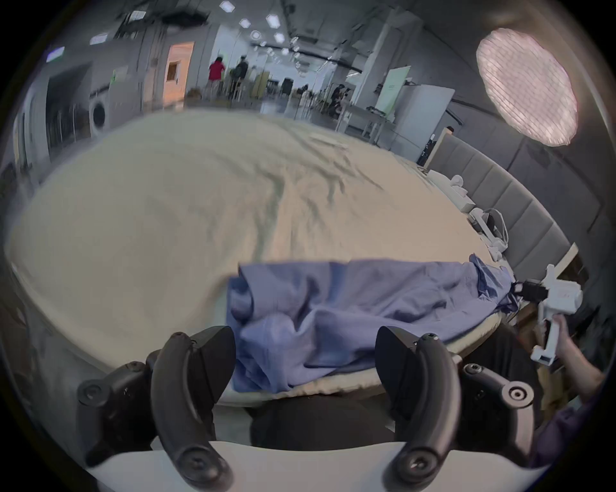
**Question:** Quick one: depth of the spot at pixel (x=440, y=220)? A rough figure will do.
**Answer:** 48 centimeters.

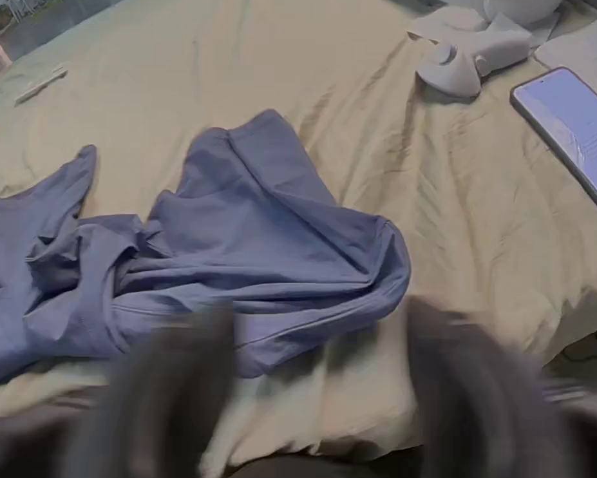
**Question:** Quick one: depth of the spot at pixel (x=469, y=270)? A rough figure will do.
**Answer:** 23 centimeters.

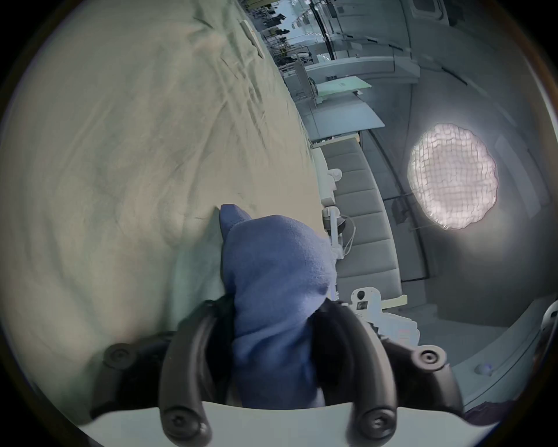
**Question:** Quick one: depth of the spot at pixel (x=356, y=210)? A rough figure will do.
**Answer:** 88 centimeters.

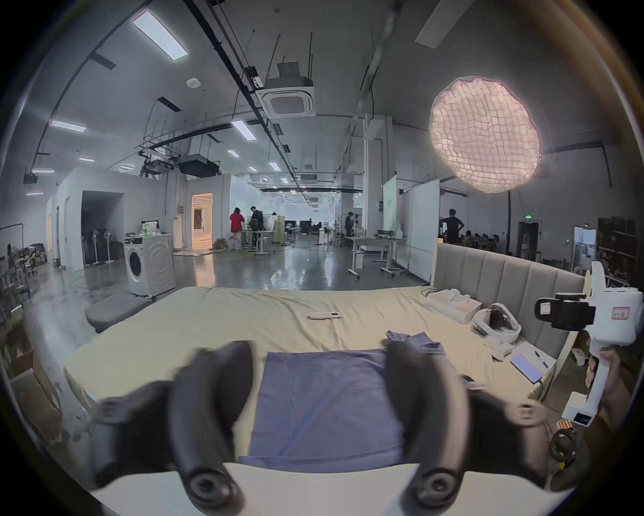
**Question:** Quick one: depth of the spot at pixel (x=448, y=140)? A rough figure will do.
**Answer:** 100 centimeters.

